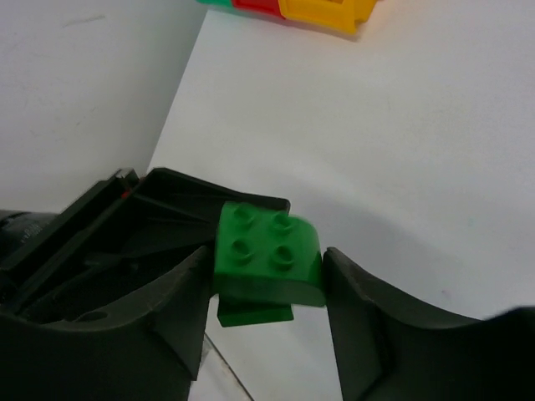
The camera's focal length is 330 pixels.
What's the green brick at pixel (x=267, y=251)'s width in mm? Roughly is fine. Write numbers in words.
Forty-three millimetres
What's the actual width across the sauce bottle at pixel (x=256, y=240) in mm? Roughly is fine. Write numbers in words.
Not in the image
